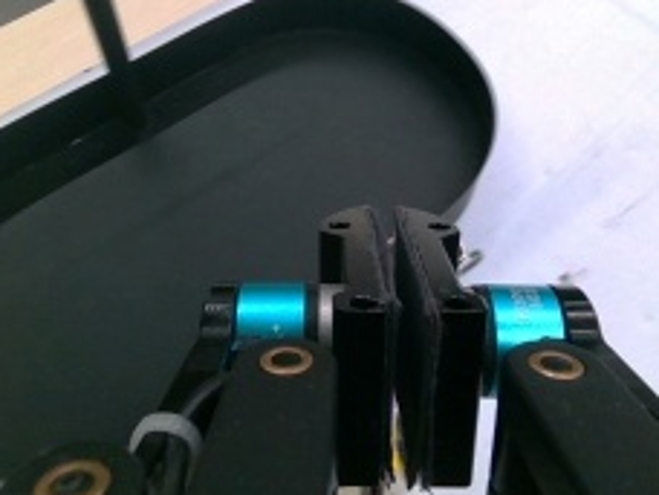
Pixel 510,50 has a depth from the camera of 0.353 metres.
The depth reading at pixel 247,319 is 0.087 metres.
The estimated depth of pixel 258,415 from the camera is 0.064 metres.
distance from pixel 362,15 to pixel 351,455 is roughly 0.297 metres
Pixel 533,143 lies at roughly 0.324 metres from the camera.
